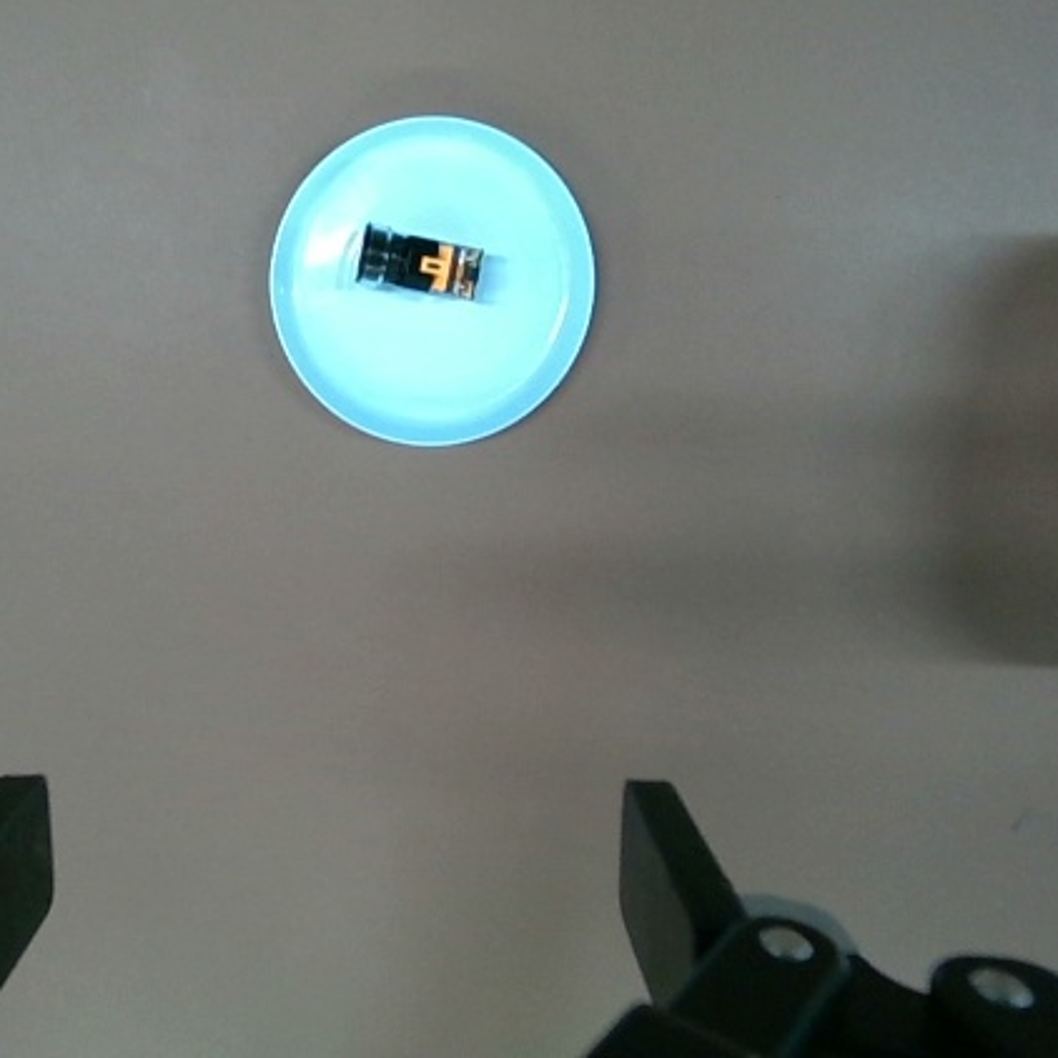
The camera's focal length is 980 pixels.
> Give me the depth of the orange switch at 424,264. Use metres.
Maybe 0.534 metres.
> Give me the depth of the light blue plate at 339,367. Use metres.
Maybe 0.578 metres.
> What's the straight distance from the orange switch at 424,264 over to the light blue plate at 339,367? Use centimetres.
8.4 centimetres or so.
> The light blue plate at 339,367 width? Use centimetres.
Approximately 18.7 centimetres.
